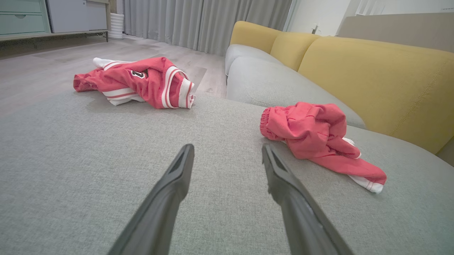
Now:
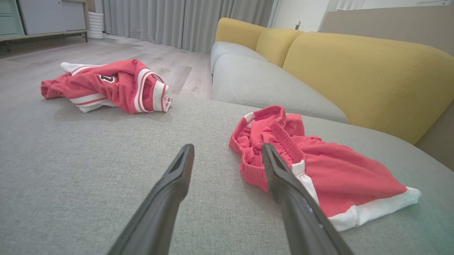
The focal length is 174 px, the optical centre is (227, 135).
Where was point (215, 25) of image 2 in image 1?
[231, 28]
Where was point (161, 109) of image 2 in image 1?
[185, 105]
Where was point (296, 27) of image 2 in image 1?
[313, 31]
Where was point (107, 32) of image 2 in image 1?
[126, 32]
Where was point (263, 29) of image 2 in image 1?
[278, 32]
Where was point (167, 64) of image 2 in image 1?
[183, 65]
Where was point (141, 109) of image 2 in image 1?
[167, 105]
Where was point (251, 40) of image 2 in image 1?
[266, 43]
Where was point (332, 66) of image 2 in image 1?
[351, 71]
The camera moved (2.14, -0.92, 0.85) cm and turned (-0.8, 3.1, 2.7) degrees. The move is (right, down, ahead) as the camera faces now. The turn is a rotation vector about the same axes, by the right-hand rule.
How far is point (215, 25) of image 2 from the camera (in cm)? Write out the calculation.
Same point in image 1: (231, 28)
Lens distortion: small
With the camera's turn undone = (231, 28) rotated by (0.8, -3.1, -2.7) degrees = (216, 25)
Disparity in x = 216 - 215 = 1 px, too small to triangulate
Depth by eye ≈ 326.0 cm
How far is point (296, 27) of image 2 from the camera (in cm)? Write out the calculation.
Same point in image 1: (313, 31)
Lens distortion: small
With the camera's turn undone = (313, 31) rotated by (0.8, -3.1, -2.7) degrees = (297, 27)
Disparity in x = 297 - 296 = 1 px, too small to triangulate
Depth by eye ≈ 211.0 cm
